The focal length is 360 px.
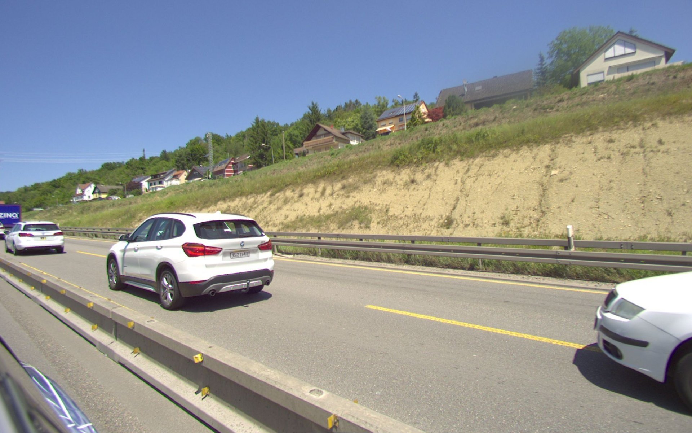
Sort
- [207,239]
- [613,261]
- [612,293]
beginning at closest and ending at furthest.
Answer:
[207,239] → [612,293] → [613,261]

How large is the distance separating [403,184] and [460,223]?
5.50 meters

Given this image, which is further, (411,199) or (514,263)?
(411,199)

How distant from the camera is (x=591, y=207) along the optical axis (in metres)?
12.4

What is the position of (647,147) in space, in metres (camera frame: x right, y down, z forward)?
(11.88, -2.57, 13.93)

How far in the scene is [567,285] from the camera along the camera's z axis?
7.47 meters

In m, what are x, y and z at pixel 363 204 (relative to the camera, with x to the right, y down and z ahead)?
(1.25, -0.55, 19.64)

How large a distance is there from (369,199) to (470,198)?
5681 millimetres

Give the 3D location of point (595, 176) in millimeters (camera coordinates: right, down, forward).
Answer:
(9715, -1437, 13699)

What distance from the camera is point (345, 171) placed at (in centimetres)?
2500

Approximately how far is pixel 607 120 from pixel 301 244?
58.2 ft

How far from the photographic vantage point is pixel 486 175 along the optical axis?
17.1m

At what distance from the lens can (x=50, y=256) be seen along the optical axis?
1615 centimetres

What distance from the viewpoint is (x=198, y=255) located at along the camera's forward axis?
5.15m

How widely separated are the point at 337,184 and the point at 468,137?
27.9ft

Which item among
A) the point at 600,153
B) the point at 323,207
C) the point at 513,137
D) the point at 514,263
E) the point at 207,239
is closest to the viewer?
the point at 207,239

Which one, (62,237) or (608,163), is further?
(62,237)

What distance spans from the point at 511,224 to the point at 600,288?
6455 mm

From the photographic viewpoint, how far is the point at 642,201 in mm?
11675

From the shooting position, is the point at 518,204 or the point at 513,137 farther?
the point at 513,137

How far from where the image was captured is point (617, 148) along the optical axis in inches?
573

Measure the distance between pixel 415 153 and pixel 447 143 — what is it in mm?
1933

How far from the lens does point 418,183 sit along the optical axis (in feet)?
63.0
